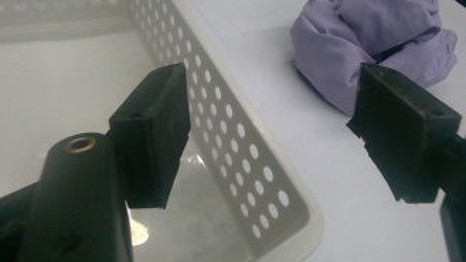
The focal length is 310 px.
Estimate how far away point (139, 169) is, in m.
0.077
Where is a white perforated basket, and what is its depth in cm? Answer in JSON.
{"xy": [67, 30], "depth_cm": 28.7}
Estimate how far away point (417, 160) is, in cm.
8.0
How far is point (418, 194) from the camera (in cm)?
8.2
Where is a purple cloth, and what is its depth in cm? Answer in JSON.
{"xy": [374, 23], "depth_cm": 27.8}
